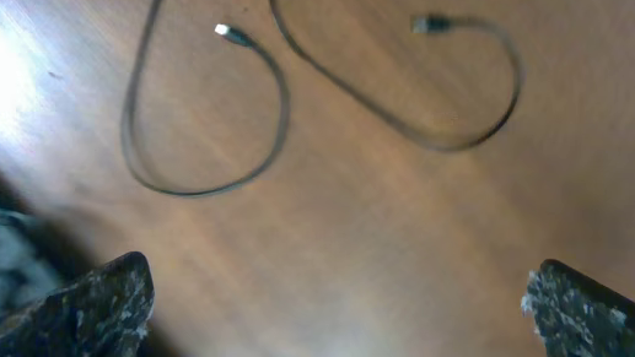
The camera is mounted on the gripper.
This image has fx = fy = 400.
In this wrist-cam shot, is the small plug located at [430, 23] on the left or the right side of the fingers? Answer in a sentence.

For alignment with the small plug located at [430, 23], the direction of travel is right.

